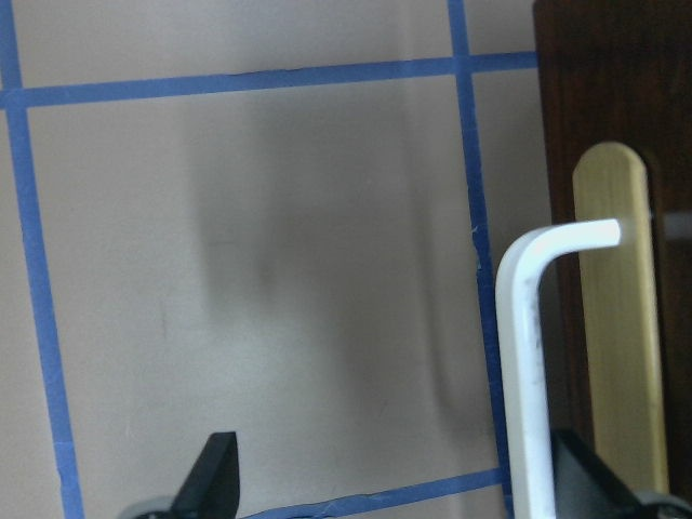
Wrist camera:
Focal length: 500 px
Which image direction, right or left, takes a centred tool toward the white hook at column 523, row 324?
right
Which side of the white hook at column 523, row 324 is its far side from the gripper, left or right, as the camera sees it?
right
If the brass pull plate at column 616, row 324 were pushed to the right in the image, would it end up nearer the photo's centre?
no
